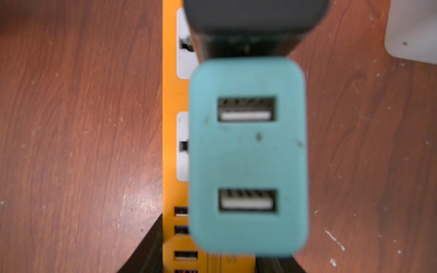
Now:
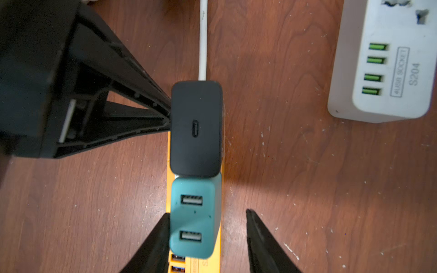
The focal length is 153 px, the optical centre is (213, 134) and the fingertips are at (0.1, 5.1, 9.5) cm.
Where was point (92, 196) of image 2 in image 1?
[32, 185]
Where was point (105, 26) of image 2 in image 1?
out of view
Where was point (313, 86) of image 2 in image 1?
[367, 13]
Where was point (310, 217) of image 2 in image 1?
[360, 192]
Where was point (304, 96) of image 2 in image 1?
[354, 27]
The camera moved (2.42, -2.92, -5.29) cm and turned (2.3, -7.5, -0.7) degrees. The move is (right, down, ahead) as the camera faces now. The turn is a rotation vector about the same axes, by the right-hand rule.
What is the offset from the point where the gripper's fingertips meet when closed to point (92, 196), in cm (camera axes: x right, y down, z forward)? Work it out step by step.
In image 1: (32, 185)
Lens distortion: small
Without the rotation = (32, 185) rotated by (-2.3, 7.5, 0.7) degrees = (71, 183)
Disparity in x = 71 - 92 = -21 px
Pixels from centre = 71 - 213 = -142 px
Depth = (focal length * move right - pixels from centre * move ahead) / disparity = (153 * 2.42 - (-142) * (-5.29)) / (-21) = (370.26 - 751.18) / (-21) = -380.92 / (-21) = 18.1 cm
Right of the camera ≈ -14.2 cm
Down from the camera ≈ 6.8 cm
From the fingertips = (right, down, depth) - fingertips = (-14.2, 6.8, 18.1) - (0.1, 5.1, 9.5) = (-14.3, 1.7, 8.6) cm
If I closed now, would that point be between the fingertips? no
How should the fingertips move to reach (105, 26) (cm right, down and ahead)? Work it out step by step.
In image 1: out of view, so can't triangulate
Depth by eye ≈ 8.0 cm
Right of the camera ≈ -5.6 cm
Down from the camera ≈ -5.3 cm
From the fingertips = (right, down, depth) - fingertips = (-5.6, -5.3, 8.0) - (0.1, 5.1, 9.5) = (-5.7, -10.4, -1.5) cm
If I closed now, would that point be between the fingertips? no
